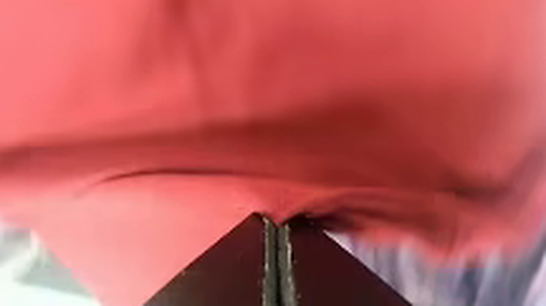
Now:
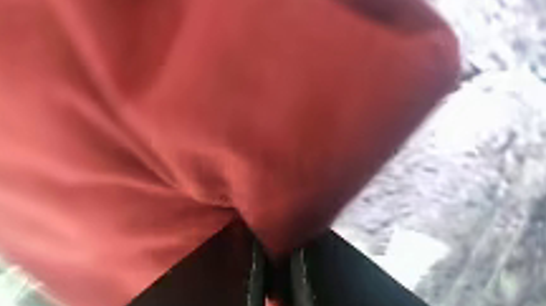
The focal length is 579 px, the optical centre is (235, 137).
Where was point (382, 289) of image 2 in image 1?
on the gripper
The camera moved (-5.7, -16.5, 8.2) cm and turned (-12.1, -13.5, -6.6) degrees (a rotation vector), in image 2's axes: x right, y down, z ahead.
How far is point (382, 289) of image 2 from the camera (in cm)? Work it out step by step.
Match in image 1: it moves with the camera, so can't triangulate
Estimated depth ≈ 11.1 cm
